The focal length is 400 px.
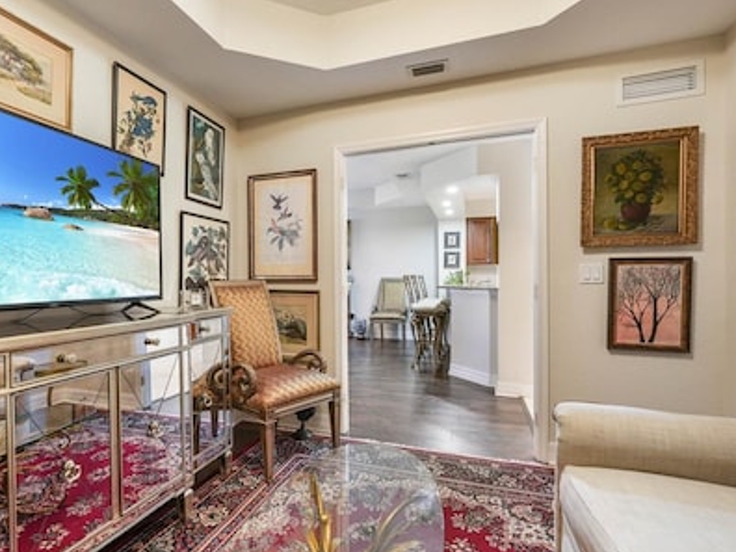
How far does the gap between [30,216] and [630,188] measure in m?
3.10

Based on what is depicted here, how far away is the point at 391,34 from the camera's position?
2.49 metres

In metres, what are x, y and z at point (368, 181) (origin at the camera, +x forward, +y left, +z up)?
(6.55, 0.10, 1.54)

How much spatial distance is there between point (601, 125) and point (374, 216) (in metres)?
5.75

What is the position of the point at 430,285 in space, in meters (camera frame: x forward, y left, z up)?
(8.03, -1.05, -0.17)

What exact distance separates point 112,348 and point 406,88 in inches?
100

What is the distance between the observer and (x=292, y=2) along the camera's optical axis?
2.41 meters

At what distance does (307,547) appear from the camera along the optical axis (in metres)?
1.16

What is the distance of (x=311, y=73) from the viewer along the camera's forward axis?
2.60m

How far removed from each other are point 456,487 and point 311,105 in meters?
2.78

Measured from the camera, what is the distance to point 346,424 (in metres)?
3.12

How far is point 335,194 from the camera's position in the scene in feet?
9.99

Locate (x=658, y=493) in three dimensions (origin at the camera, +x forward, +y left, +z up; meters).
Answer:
(1.37, -0.84, -0.66)

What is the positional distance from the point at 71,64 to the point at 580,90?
2905 mm

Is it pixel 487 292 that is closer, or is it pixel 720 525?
pixel 720 525

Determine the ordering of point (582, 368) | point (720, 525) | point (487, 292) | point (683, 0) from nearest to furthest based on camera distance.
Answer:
point (720, 525) < point (683, 0) < point (582, 368) < point (487, 292)

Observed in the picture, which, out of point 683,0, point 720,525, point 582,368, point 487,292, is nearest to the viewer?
point 720,525

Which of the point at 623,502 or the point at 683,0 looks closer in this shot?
the point at 623,502

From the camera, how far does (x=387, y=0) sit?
2484mm

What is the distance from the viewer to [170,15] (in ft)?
6.23

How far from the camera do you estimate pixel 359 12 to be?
253cm

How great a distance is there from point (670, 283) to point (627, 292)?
0.21 m

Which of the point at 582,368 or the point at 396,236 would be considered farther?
the point at 396,236
